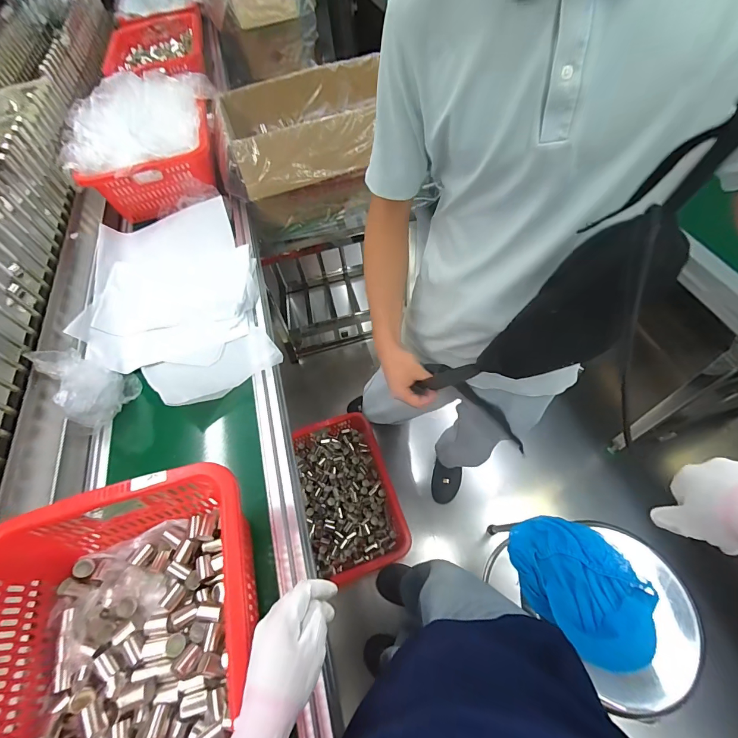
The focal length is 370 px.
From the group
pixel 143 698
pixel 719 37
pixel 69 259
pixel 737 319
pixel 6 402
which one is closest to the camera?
pixel 719 37

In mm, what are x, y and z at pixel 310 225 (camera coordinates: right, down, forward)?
(-198, -483, 1254)

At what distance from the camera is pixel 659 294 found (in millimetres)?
2079

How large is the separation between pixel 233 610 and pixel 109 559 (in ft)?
1.082

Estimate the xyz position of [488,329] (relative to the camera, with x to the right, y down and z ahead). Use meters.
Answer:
(0.198, -0.065, 0.613)

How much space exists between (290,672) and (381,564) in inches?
37.81

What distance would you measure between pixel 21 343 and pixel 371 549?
42.56 inches

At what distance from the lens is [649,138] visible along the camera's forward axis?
1.296 ft

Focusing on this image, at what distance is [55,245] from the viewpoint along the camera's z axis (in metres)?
0.988

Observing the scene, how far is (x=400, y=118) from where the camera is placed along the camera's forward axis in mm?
504

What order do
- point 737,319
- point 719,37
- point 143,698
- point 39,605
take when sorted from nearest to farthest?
1. point 719,37
2. point 143,698
3. point 39,605
4. point 737,319

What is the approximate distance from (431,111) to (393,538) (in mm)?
1187

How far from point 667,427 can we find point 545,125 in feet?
4.574

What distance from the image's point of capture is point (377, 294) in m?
0.653

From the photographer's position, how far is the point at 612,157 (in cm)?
41.3

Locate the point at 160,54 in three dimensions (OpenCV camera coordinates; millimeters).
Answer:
(-872, -1314, 1552)

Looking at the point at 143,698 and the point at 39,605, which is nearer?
the point at 143,698

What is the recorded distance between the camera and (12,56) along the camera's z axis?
1552 millimetres

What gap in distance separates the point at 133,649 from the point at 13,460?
0.433 metres

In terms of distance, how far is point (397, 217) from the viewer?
619 millimetres

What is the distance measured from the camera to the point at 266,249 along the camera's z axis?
1.669 m

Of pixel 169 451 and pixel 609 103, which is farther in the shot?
pixel 169 451

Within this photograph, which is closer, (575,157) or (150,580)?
(575,157)
